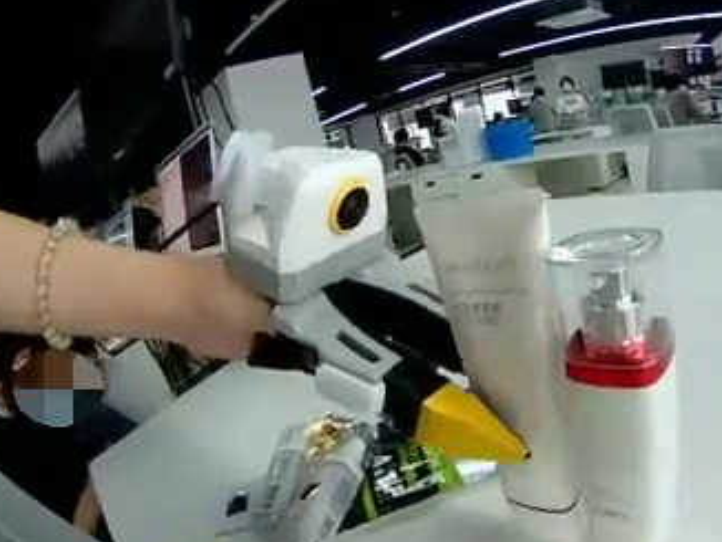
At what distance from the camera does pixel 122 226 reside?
1.568 metres

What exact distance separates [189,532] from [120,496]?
17.1 centimetres

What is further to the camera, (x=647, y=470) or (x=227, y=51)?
(x=227, y=51)

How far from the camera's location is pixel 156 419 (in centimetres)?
62.0

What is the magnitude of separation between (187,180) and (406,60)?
5355 millimetres

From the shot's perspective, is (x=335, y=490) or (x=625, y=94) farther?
(x=625, y=94)

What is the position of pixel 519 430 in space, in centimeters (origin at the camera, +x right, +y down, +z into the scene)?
(6.7, 6.9, 18.4)

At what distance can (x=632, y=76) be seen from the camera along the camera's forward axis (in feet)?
14.374

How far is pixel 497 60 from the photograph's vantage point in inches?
208.94

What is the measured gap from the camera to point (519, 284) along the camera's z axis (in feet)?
0.555

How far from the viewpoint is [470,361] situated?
0.636 feet

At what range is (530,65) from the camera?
521.3cm

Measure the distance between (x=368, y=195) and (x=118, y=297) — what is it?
165 mm

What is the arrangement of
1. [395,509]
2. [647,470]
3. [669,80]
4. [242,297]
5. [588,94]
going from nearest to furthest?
1. [647,470]
2. [242,297]
3. [395,509]
4. [669,80]
5. [588,94]

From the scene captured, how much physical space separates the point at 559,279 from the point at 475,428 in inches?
2.80

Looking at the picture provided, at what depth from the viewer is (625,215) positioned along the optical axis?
31.08 inches

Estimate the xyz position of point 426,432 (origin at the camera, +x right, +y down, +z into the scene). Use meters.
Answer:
(0.027, 0.069, 0.190)
